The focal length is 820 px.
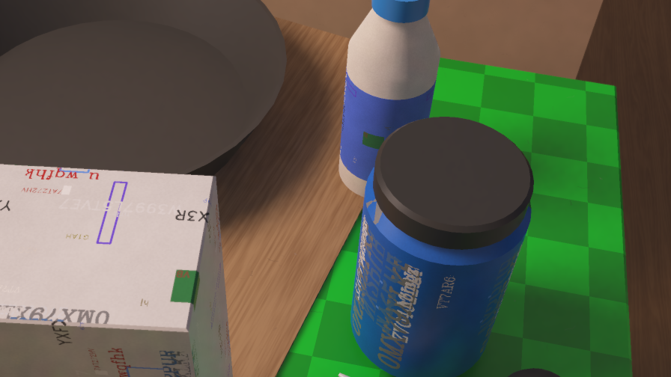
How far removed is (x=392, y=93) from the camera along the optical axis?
1.442 feet

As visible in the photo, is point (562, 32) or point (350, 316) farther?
point (562, 32)

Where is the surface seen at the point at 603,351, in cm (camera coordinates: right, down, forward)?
(14.5, 8.8, 44.2)

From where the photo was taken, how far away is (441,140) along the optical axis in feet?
1.196

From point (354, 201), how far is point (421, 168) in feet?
0.502

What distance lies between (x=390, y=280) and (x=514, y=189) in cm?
6.9

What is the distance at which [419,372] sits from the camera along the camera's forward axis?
41.0 centimetres

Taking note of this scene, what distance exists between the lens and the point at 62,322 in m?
0.235

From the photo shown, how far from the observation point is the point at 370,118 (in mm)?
456

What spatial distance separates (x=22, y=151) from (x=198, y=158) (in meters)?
0.110

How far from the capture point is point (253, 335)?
0.435m

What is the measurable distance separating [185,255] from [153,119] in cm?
29.9

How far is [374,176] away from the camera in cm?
35.4

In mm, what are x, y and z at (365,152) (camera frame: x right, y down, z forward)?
(17, -21, 477)

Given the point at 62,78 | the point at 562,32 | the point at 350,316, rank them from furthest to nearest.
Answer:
the point at 562,32, the point at 62,78, the point at 350,316

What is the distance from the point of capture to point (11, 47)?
57.6 cm

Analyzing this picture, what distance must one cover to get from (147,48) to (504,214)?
33.8cm

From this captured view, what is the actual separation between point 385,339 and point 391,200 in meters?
0.091

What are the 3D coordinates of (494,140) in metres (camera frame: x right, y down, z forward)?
(0.071, -0.022, 0.366)

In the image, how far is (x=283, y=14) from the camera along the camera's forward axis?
840mm

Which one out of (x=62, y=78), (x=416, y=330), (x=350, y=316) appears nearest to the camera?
(x=416, y=330)

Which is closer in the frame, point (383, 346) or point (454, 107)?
point (383, 346)
